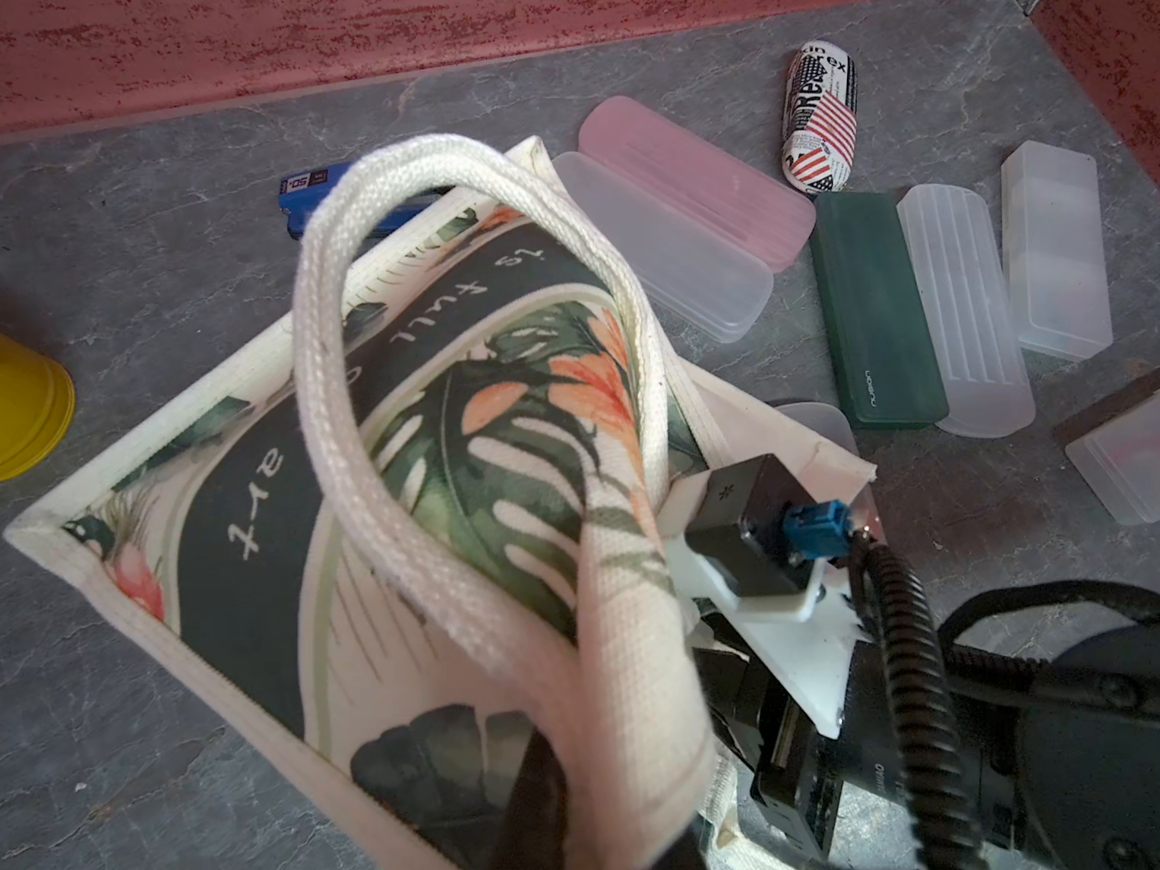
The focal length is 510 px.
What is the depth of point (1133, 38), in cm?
55.3
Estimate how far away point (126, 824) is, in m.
0.291
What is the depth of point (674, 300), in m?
0.411
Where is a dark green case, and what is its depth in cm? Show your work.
Pixel: (887, 374)
Edges: (845, 193), (899, 428)
Span in the image = sqrt((899 - 845)^2 + (428 - 193)^2) = 241 px
Real span: about 20.1 cm
Depth = focal length * real span / span in the image = 510 * 20.1 / 241 = 42.5 cm
